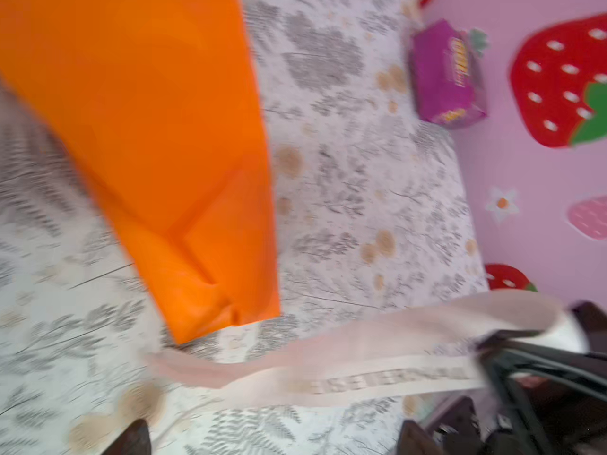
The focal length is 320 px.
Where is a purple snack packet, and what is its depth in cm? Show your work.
Position in the image: (450, 89)
Endpoints: (413, 79), (478, 69)
Apparent size = √((478 - 413)² + (79 - 69)²) = 66 px
True size ≈ 11.1 cm
Depth = focal length × true size / apparent size = 320 × 11.1 / 66 = 53.8 cm
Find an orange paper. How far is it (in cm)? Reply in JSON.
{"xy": [116, 41], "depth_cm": 24.3}
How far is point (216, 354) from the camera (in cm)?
31.1
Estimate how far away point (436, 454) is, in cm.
7.7
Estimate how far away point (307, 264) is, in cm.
38.0
